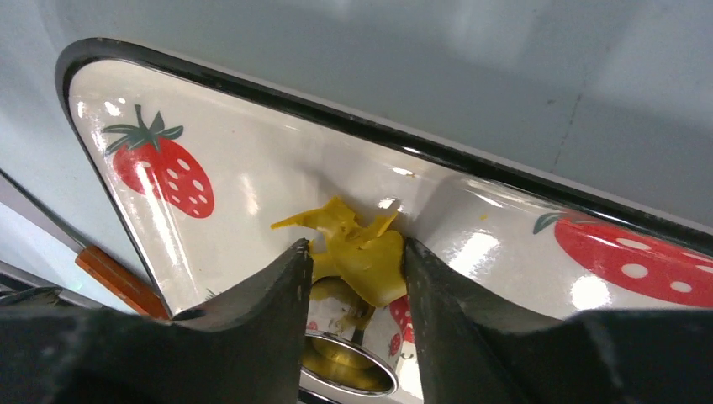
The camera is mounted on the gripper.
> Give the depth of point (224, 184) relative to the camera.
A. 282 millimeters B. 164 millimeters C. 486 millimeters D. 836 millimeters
B.
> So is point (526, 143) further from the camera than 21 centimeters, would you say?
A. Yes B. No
B.
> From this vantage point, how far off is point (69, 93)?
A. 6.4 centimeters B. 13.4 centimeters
B.
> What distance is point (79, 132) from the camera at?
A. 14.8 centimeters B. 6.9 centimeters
A.
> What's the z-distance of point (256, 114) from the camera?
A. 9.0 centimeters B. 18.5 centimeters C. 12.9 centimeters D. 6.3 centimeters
C.
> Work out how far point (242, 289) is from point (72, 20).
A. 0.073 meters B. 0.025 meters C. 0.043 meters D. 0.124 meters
D.
